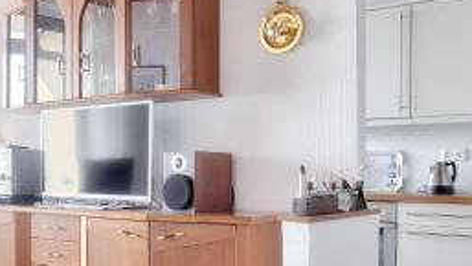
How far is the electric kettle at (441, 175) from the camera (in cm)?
398.8
